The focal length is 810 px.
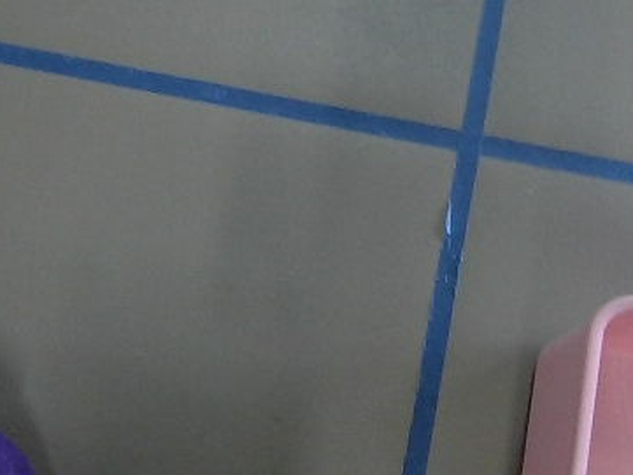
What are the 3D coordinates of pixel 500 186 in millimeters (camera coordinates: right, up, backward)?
(85, 23, -370)

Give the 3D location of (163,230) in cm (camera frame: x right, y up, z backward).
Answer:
(-6.9, 0.3, -37.1)

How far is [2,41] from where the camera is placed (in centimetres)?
38.6

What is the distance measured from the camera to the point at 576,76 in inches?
14.85

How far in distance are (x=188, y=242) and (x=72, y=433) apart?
0.096 meters

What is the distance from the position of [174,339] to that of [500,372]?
14.5 cm

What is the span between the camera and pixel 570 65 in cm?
37.8

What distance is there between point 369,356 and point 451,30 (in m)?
0.158

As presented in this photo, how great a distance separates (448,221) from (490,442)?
9.9 cm

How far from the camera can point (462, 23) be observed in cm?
38.2

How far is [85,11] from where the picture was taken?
15.25 inches

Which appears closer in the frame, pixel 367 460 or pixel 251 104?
pixel 367 460

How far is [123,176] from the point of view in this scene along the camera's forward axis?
375 mm

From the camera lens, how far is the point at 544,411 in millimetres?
317

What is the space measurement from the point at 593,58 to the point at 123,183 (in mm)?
227

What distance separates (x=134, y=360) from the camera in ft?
1.188

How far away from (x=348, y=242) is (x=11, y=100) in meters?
0.170

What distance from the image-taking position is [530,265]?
0.364 meters

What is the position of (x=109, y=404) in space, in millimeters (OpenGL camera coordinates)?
(-90, -73, -360)

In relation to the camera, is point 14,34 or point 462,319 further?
point 14,34
